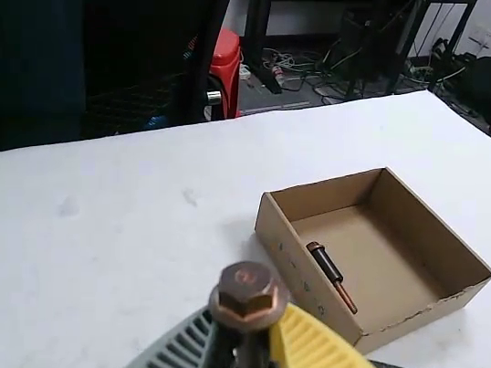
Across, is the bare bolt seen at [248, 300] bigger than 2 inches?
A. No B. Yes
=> A
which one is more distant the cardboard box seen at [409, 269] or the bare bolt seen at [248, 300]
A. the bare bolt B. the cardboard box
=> B
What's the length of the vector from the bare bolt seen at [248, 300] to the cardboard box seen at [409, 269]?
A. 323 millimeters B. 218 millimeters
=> A
